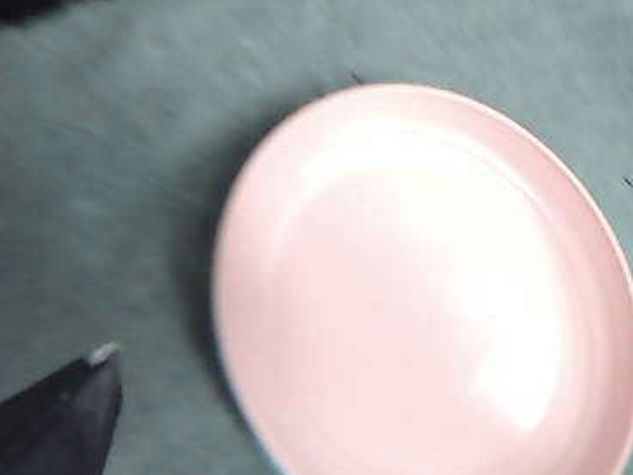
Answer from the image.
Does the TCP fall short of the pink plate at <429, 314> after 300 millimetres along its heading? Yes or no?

No

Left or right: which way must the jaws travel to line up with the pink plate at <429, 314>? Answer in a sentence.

The pink plate at <429, 314> is positioned to the gripper's right.

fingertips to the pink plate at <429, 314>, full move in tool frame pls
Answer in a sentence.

It's 13 millimetres to the right, 114 millimetres down and 209 millimetres forward.

